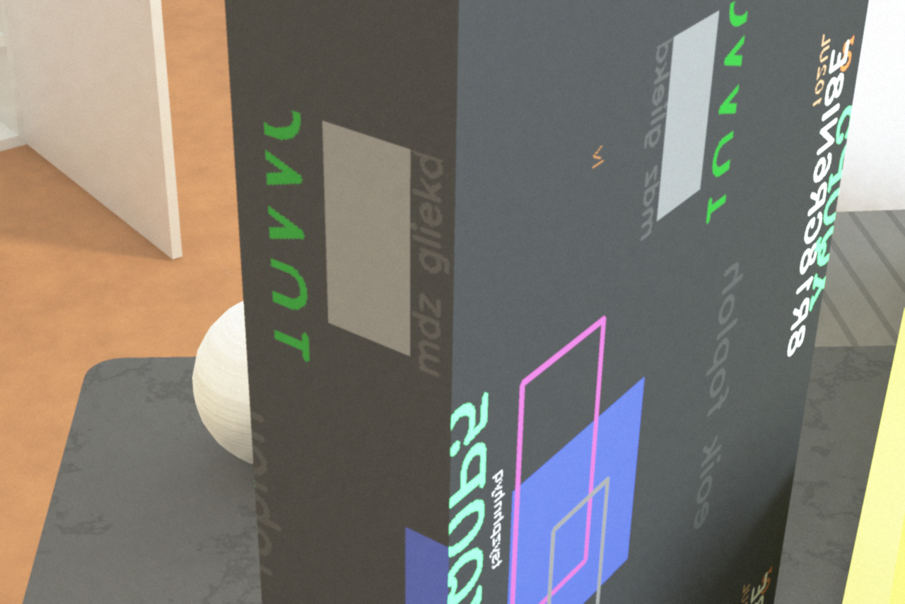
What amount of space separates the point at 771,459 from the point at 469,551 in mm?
178

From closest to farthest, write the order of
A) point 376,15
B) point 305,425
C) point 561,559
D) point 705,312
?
point 376,15
point 305,425
point 561,559
point 705,312

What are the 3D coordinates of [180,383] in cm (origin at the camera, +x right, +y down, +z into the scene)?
(-11.3, 3.4, 64.8)

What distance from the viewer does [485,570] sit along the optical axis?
33.7cm

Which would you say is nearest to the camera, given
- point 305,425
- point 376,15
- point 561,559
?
point 376,15

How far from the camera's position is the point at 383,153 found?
0.935 ft

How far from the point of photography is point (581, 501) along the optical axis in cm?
36.9

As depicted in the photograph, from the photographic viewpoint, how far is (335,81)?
28.5 cm

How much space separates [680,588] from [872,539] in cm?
5.7

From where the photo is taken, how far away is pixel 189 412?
0.630 metres

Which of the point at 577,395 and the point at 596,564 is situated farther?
the point at 596,564

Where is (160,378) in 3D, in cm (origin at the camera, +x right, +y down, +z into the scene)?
(-12.2, 3.2, 65.1)

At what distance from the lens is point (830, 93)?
42.0 cm

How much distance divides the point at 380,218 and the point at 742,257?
0.144 meters

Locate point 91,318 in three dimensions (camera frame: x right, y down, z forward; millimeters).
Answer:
(-433, 20, 1866)

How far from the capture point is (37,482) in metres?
1.588

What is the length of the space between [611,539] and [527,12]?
0.528 ft

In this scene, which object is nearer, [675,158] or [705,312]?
[675,158]

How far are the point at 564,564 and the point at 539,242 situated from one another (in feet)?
0.319

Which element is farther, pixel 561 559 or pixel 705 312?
pixel 705 312

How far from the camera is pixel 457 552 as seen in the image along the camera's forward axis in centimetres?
32.4

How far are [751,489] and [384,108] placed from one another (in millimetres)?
237

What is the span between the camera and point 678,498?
0.422 m
